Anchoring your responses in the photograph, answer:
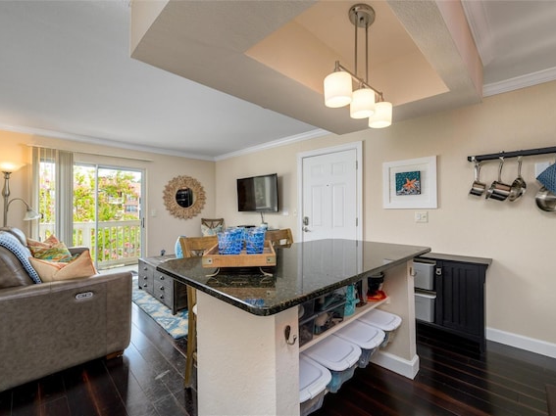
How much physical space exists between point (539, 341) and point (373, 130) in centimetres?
248

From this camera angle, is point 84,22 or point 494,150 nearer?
point 84,22

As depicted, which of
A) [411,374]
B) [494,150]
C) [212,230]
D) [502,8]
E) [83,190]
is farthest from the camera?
[212,230]

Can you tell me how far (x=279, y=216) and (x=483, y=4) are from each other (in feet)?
11.1

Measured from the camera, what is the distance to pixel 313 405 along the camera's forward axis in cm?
119

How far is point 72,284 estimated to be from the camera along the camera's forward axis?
6.17 feet

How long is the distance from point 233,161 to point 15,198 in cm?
333

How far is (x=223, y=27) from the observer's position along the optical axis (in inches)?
49.7

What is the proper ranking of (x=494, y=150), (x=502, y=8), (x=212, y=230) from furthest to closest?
1. (x=212, y=230)
2. (x=494, y=150)
3. (x=502, y=8)

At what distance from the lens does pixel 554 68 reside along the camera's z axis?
2069 mm

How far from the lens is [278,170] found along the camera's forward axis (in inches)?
175

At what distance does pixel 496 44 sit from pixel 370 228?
1983mm

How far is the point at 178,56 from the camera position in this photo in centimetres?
148

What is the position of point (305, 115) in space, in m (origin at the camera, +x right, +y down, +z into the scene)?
(0.25, -0.83, 2.37)

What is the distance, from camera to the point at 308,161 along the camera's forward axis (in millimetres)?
3950

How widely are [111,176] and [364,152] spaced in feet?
14.1

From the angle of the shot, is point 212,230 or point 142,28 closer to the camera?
point 142,28

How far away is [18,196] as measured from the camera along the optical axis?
3.76m

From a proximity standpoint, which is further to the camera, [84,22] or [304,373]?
[84,22]

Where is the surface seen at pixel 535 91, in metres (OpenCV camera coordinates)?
(2.14, -0.97, 2.19)

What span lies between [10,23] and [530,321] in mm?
4402

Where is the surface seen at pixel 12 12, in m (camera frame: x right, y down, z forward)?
(-1.59, -1.17, 1.59)

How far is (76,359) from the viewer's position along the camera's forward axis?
1.89 metres
